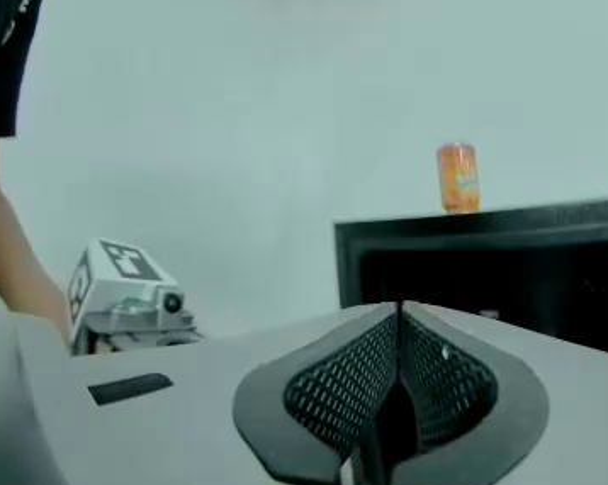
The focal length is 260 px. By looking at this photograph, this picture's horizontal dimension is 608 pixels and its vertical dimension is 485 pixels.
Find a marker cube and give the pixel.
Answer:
(123, 282)

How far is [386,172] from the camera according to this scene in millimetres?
694

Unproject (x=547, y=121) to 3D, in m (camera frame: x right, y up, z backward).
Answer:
(0.550, 0.261, -0.366)

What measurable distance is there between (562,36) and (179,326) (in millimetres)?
905

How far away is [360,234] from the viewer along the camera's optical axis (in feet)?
0.939

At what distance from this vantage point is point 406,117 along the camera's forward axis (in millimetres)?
626

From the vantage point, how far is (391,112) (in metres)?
0.656

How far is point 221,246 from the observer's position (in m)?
0.857

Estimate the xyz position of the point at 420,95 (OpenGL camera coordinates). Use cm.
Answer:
(31.0, 41.0, -58.6)

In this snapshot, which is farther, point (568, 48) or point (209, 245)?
point (209, 245)

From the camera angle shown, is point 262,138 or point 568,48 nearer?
point 568,48

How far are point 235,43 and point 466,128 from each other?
0.884 m

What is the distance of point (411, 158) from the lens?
0.633m

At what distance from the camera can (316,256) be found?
2.996 feet

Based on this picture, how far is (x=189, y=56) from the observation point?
726 millimetres

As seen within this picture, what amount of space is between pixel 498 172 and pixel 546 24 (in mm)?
439

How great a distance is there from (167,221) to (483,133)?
89.7 centimetres

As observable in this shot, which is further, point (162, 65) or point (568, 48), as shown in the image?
point (162, 65)
